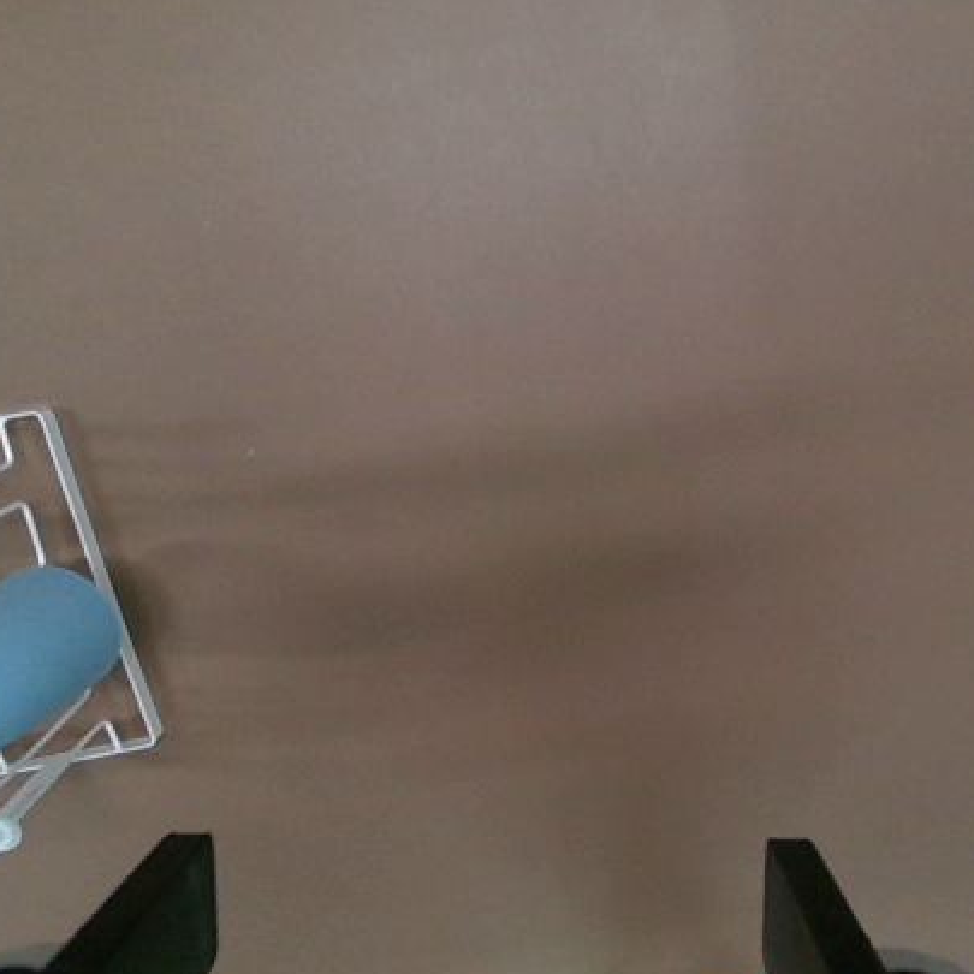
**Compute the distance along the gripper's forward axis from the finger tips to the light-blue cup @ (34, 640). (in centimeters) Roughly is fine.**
Roughly 33 cm ahead of the tips.

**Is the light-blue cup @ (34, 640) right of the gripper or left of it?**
That's left.

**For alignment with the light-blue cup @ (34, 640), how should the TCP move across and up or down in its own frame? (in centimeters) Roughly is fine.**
Go 27 cm left and 4 cm down.

